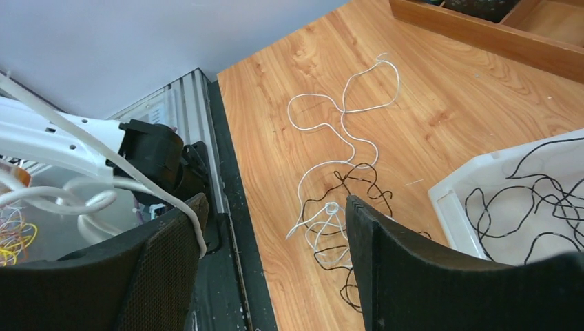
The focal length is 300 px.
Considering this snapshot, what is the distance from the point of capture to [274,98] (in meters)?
0.508

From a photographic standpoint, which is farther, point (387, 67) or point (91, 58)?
point (91, 58)

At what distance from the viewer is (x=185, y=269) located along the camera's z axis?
0.114 meters

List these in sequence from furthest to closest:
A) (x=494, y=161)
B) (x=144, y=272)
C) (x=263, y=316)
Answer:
(x=263, y=316)
(x=494, y=161)
(x=144, y=272)

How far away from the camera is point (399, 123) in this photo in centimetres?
39.9

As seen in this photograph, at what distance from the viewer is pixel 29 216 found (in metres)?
0.581

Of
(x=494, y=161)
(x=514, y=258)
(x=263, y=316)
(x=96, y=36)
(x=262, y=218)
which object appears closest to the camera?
(x=494, y=161)

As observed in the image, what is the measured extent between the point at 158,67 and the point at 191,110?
5.20 inches

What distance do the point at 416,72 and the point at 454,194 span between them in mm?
216

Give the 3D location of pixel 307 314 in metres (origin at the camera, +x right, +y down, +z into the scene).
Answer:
(0.020, 0.166, 0.326)

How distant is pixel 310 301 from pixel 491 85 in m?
0.350

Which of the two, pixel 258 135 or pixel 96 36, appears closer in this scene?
pixel 258 135

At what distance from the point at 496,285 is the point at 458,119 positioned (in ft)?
1.247

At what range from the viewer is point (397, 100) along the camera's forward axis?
0.417m

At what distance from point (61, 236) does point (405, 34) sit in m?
0.690

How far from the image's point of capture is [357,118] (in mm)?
427

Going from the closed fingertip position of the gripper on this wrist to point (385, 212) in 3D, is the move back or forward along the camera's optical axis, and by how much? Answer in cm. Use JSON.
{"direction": "forward", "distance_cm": 20.0}

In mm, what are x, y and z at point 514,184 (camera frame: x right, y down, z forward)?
(228, 21, 298)

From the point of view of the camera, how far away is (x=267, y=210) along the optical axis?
40.8cm

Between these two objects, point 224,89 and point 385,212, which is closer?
point 385,212

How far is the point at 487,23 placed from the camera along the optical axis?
1.203 feet

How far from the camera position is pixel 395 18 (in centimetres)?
49.6

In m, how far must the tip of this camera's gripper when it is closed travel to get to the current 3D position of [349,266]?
0.222

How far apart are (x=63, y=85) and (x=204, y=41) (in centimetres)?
29.7

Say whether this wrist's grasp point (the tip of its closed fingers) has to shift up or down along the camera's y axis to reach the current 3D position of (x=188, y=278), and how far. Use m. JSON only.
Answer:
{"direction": "down", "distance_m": 0.026}

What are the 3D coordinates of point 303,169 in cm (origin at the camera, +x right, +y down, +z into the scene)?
(2.0, 0.9, 41.9)

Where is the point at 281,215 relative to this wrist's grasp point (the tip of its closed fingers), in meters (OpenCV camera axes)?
(-0.005, 0.049, 0.248)
